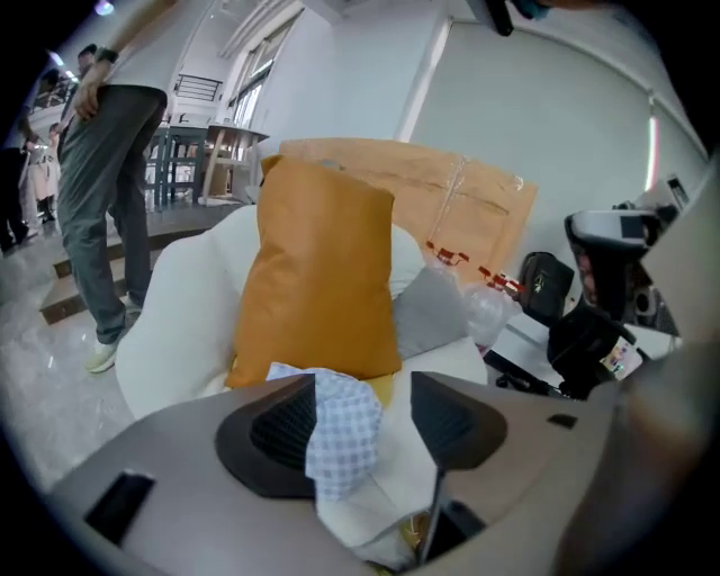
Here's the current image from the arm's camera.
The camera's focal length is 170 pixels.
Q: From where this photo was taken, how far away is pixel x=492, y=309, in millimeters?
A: Roughly 601 millimeters from the viewpoint.
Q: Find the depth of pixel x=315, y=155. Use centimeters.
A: 112.0 centimeters from the camera.
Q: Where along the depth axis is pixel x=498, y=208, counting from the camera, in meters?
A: Roughly 0.676 meters.
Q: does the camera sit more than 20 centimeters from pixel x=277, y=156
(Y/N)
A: Y
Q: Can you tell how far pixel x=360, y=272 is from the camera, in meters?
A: It's about 0.328 meters away.
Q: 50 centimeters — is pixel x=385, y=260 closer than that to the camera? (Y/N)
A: Y
